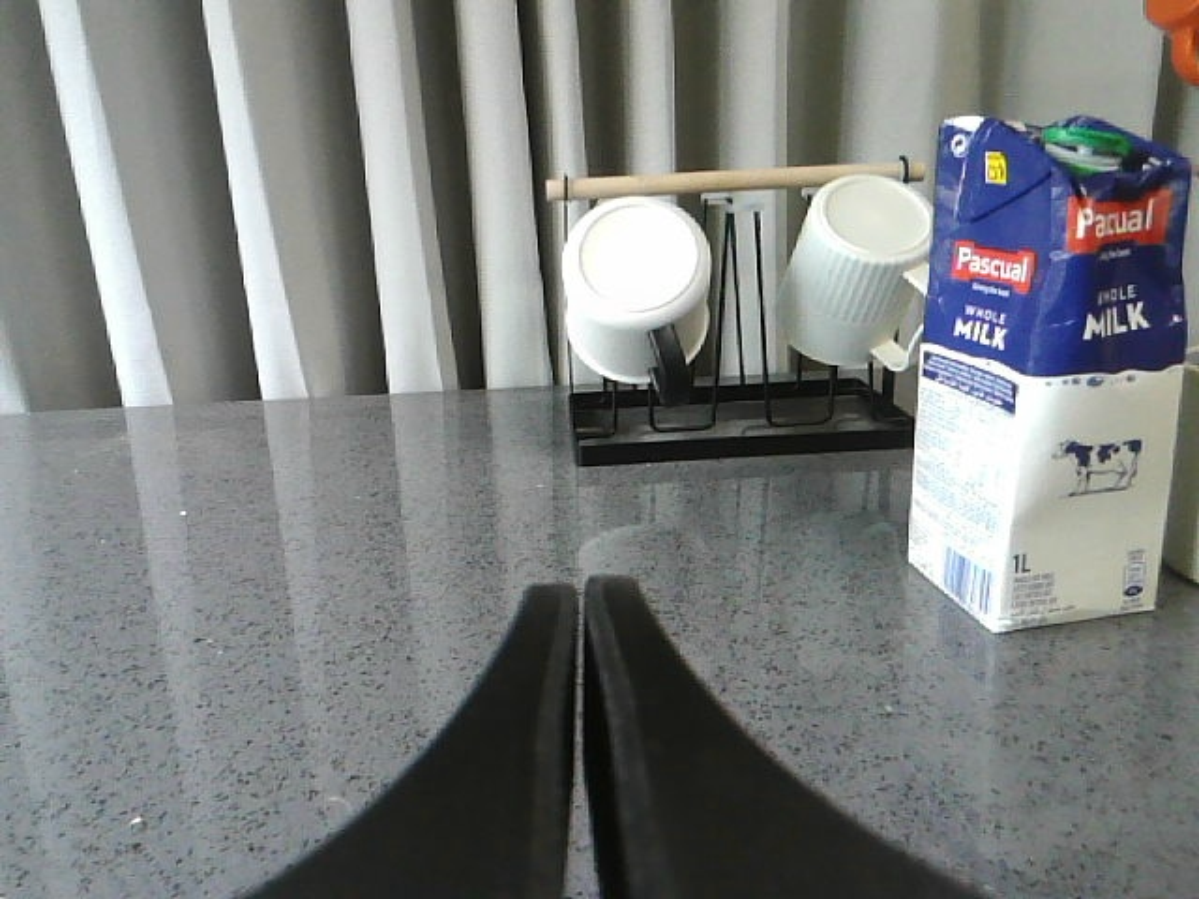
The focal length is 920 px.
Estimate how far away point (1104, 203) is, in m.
0.32
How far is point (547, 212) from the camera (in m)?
0.73
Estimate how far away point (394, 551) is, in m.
0.48
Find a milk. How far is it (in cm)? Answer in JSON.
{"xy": [1050, 373], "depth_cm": 34.0}
